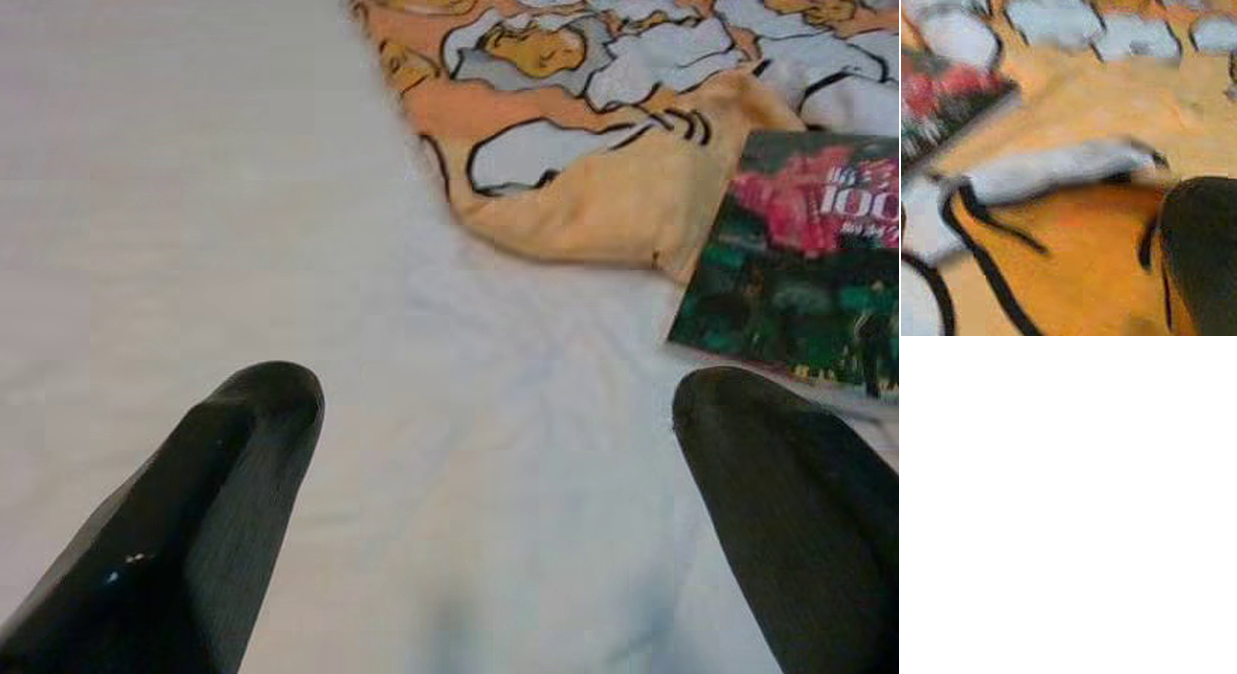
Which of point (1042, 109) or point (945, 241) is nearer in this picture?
point (945, 241)

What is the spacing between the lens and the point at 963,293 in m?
0.230

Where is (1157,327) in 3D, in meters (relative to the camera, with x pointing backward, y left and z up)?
(-0.236, -0.032, -0.059)

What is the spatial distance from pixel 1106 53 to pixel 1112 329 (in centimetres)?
38.5

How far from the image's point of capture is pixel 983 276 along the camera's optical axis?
0.769 ft

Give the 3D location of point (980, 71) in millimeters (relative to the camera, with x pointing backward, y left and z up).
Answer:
(-393, 58, 62)

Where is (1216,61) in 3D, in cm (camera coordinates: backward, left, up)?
(-61.6, -14.1, 10.4)

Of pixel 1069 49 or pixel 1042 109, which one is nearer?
pixel 1042 109

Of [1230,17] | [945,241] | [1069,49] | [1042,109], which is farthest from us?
[1230,17]

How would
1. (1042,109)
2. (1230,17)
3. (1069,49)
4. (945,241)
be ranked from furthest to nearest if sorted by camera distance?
(1230,17)
(1069,49)
(1042,109)
(945,241)

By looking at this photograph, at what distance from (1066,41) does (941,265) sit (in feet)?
1.257

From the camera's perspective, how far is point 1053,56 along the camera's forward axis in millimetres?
552

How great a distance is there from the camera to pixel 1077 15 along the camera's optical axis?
0.648 meters

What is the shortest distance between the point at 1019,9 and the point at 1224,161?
0.378 metres

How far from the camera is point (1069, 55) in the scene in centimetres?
55.8

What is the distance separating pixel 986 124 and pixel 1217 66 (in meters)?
0.324

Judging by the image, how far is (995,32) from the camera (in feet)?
1.424

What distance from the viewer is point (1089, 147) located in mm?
269

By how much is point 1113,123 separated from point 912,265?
0.169 meters

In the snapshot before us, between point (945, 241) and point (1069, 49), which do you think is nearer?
point (945, 241)

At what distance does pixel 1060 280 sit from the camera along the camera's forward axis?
23.9 cm

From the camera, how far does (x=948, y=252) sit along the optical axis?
0.789 feet

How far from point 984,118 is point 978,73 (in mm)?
48
